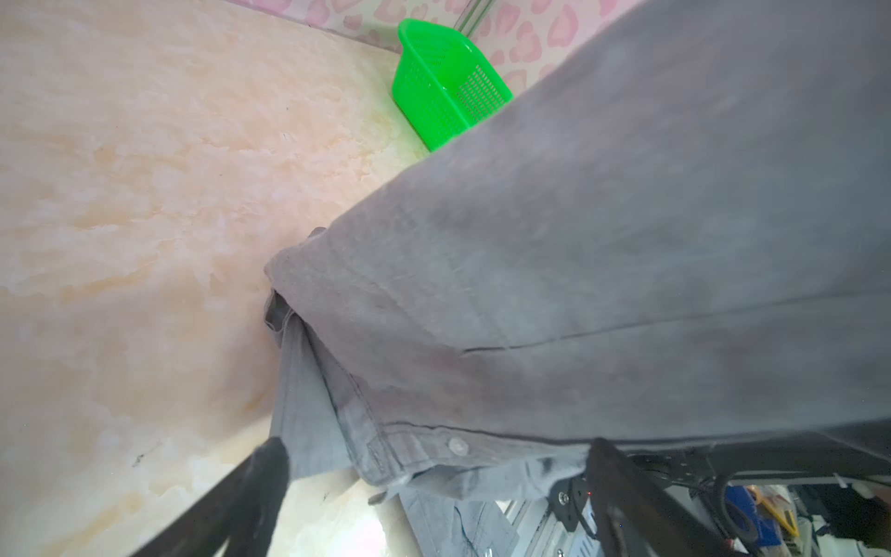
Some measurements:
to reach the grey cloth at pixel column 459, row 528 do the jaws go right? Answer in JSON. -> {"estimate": true}
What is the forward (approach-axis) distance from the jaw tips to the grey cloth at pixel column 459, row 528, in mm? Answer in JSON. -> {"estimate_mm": 112}
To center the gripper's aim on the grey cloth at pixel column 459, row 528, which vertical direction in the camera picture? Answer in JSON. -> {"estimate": "down"}
